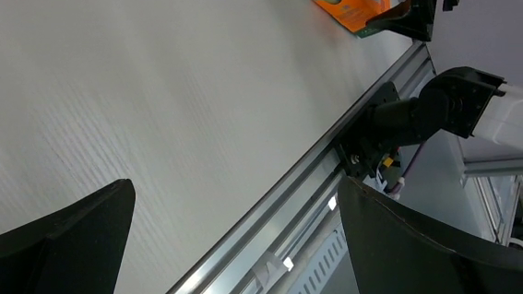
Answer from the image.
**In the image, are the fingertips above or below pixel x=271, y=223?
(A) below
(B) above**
B

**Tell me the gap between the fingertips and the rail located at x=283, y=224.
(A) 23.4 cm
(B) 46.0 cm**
A

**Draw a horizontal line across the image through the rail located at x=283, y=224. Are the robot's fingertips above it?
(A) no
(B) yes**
B

